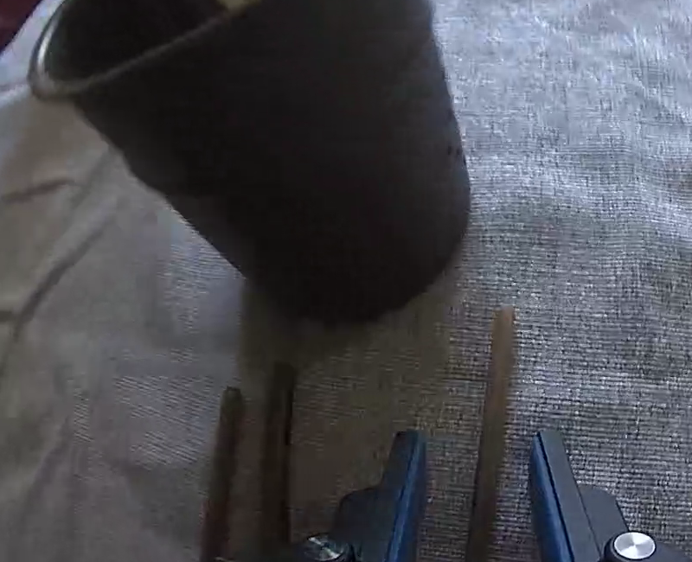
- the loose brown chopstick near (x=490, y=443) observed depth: 12.6 centimeters
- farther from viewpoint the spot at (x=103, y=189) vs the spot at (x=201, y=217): the spot at (x=103, y=189)
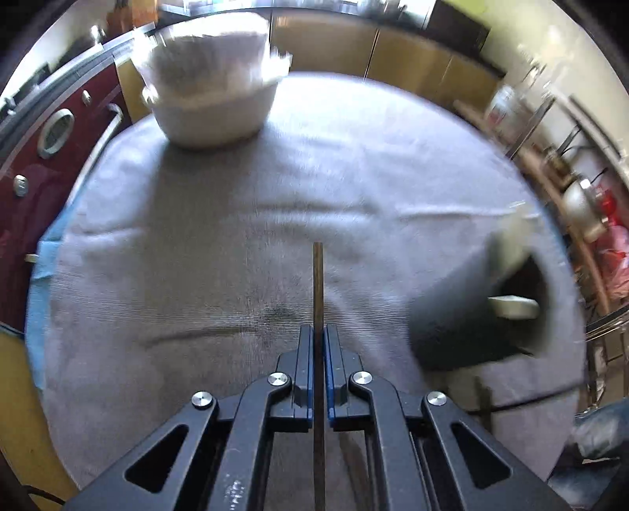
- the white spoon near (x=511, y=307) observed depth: 8.5 centimeters
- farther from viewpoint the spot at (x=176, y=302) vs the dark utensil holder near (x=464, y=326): the spot at (x=176, y=302)
